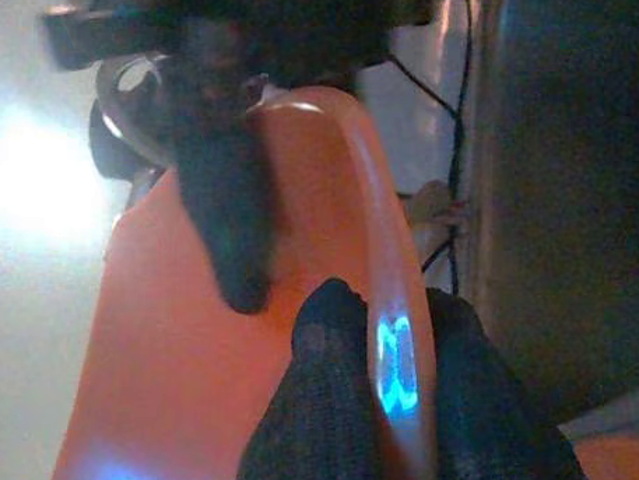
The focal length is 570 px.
(1) Quick one: depth of the spot at pixel (79,448)? Roughly is fine.
Solution: about 225 mm
(2) the spot at pixel (509,409) vs the spot at pixel (491,112), which is further away
Solution: the spot at pixel (491,112)
(3) If I'm looking through this camera, how far away is the spot at pixel (492,23)? Roughly is fine.
Solution: about 572 mm
(4) Is the spot at pixel (513,403) less than 36 mm from the camera? Return a boolean.
Solution: false
(5) Would you say the spot at pixel (288,175) sits under 60 mm away from the camera? Return a boolean.
Solution: false
(6) Range to the spot at pixel (474,86)? Roughly is fine.
Solution: about 633 mm
(7) Compute the norm of the vector from the spot at pixel (79,448) to the spot at pixel (474,86). Roughly is fine.
Solution: about 548 mm
